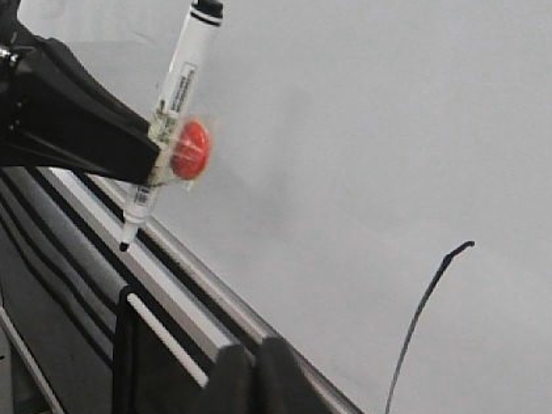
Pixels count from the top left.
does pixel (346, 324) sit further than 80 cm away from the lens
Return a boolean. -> false
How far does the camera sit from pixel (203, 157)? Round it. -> 30 cm
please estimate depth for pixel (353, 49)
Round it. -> 34 cm
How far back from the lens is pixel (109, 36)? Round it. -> 56 cm
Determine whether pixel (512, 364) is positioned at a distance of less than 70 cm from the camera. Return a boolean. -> true
